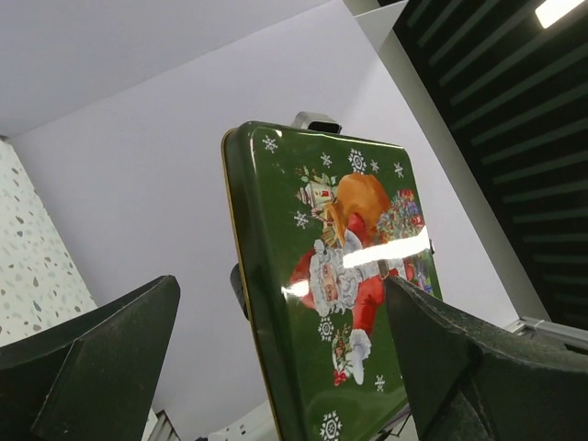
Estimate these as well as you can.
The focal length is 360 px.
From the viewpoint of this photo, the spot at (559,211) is 2345 millimetres away.
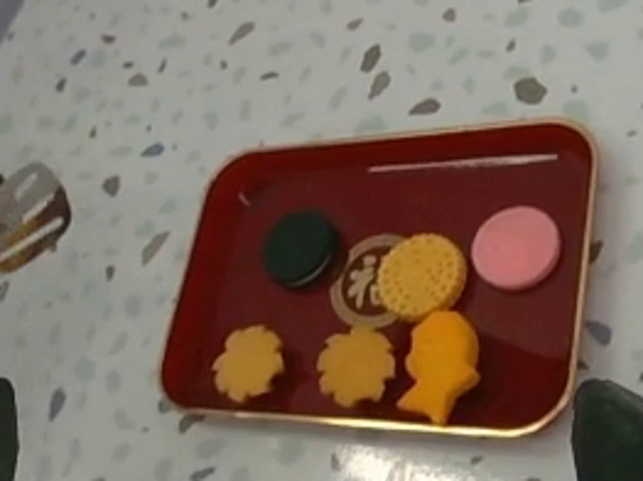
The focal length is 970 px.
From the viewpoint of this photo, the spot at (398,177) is 552 millimetres away.
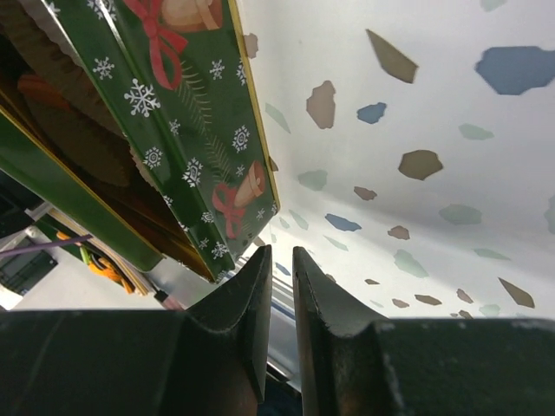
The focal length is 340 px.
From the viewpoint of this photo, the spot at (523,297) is 133 millimetres away.
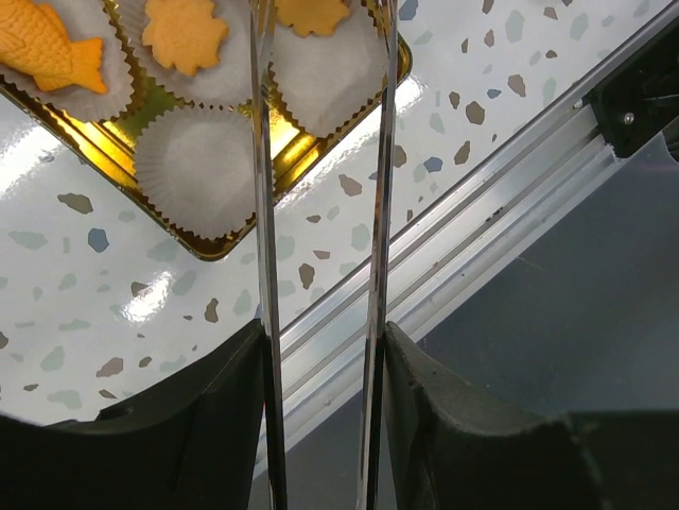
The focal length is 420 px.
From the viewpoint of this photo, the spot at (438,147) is 312 millimetres away.
